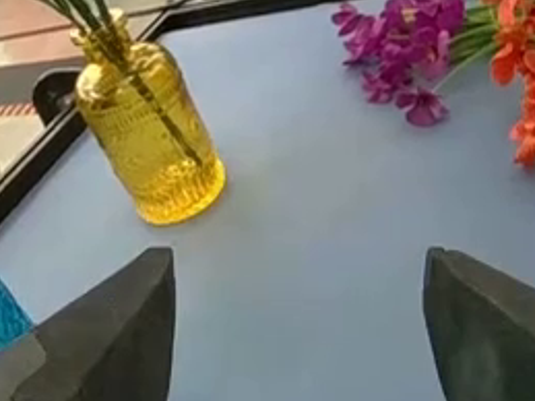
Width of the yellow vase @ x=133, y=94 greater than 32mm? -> yes
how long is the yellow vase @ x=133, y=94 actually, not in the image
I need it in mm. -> 122mm
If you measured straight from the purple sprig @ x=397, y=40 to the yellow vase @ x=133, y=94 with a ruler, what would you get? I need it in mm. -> 190mm
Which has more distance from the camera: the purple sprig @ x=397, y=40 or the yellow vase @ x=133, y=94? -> the purple sprig
